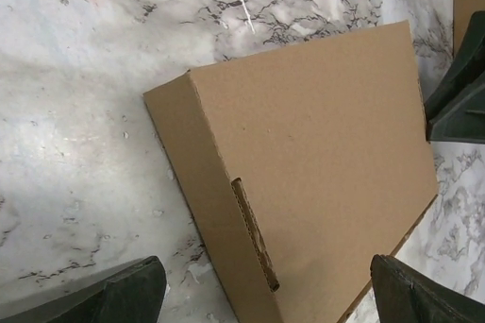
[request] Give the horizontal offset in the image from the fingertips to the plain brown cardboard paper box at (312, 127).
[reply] Right by 2.1 centimetres
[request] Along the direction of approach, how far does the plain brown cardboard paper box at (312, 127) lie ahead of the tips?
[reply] ~6.2 centimetres
